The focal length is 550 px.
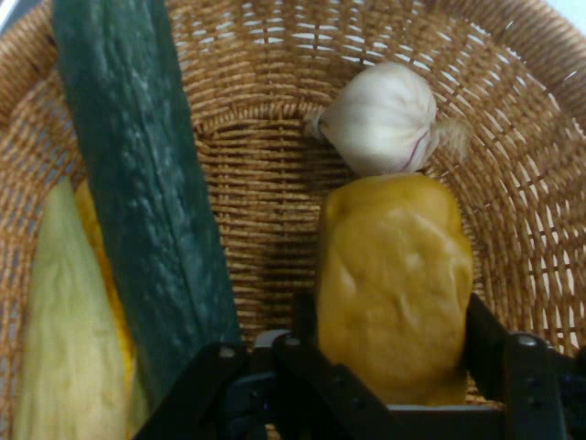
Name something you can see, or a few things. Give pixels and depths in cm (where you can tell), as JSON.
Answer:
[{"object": "cucumber", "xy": [146, 184]}, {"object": "garlic bulb", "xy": [382, 117], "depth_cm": 21.5}, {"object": "yellow pepper", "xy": [394, 283], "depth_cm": 15.5}, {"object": "corn", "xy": [63, 320], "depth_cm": 20.0}]

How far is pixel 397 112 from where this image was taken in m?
0.216

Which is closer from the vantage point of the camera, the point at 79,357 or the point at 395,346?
the point at 395,346

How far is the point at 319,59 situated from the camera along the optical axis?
24.8 cm

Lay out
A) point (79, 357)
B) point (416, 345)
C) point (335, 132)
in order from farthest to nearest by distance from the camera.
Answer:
point (335, 132)
point (79, 357)
point (416, 345)

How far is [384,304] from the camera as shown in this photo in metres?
0.155

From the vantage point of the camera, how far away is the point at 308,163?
0.838ft

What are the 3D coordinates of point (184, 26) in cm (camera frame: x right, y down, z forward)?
(-4.5, -8.0, 23.2)

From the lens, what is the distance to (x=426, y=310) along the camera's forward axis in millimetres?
154

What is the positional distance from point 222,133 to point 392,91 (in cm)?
8.5

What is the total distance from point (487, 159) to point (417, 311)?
10.9 cm

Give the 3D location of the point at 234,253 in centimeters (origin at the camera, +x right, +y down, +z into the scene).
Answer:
(-2.6, 1.5, 24.9)

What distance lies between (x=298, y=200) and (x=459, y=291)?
0.366 ft

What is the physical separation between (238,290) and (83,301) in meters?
0.067

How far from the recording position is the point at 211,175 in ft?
0.845

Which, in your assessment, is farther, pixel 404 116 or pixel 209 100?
pixel 209 100

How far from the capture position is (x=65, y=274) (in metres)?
0.205

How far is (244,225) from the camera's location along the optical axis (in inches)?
9.90
